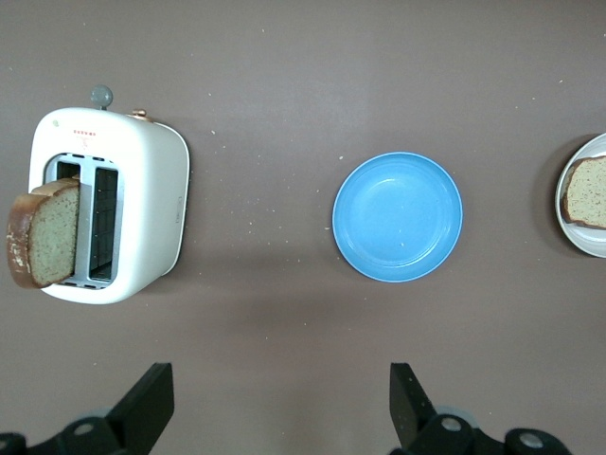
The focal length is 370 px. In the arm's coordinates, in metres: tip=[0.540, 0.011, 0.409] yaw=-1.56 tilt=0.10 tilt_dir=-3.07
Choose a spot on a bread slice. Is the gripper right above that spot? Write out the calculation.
Bread slice: at (43, 218)
Spot straight below the gripper: (297, 221)
Gap right in the picture ≈ -0.242 m
Gap up in the picture ≈ 0.044 m
Picture right, in the arm's axes = (cos(yaw), sin(yaw)) = (cos(-1.56), sin(-1.56)) = (0.011, -1.000)
Picture up, in the arm's axes = (-sin(yaw), cos(yaw)) = (1.000, 0.011)
Move = gap right × picture right + gap up × picture up = -0.242 × (0.011, -1.000) + 0.044 × (1.000, 0.011) = (0.041, 0.242) m
New position = tip + move = (0.540, 0.011) + (0.041, 0.242) = (0.581, 0.253) m
Length of the move = √(0.041² + 0.242²) = 0.245 m
Lined up (within 0.02 m)? 0.245 ≥ 0.02, so no
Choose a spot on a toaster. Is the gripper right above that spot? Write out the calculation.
Toaster: at (129, 160)
Spot straight below the gripper: (297, 221)
Gap right in the picture ≈ -0.179 m
Gap up in the picture ≈ 0.098 m
Picture right, in the arm's axes = (cos(yaw), sin(yaw)) = (cos(-1.56), sin(-1.56)) = (0.011, -1.000)
Picture up, in the arm's axes = (-sin(yaw), cos(yaw)) = (1.000, 0.011)
Move = gap right × picture right + gap up × picture up = -0.179 × (0.011, -1.000) + 0.098 × (1.000, 0.011) = (0.096, 0.180) m
New position = tip + move = (0.540, 0.011) + (0.096, 0.180) = (0.636, 0.191) m
Length of the move = √(0.096² + 0.180²) = 0.204 m
Lined up (within 0.02 m)? 0.204 ≥ 0.02, so no
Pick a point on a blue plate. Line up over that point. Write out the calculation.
Blue plate: at (399, 208)
Spot straight below the gripper: (297, 221)
Gap right in the picture ≈ 0.157 m
Gap up in the picture ≈ 0.018 m
Picture right, in the arm's axes = (cos(yaw), sin(yaw)) = (cos(-1.56), sin(-1.56)) = (0.011, -1.000)
Picture up, in the arm's axes = (-sin(yaw), cos(yaw)) = (1.000, 0.011)
Move = gap right × picture right + gap up × picture up = 0.157 × (0.011, -1.000) + 0.018 × (1.000, 0.011) = (0.020, -0.157) m
New position = tip + move = (0.540, 0.011) + (0.020, -0.157) = (0.560, -0.146) m
Length of the move = √(0.020² + (-0.157)²) = 0.158 m
Lined up before moving (within 0.02 m)? 0.158 ≥ 0.02, so no
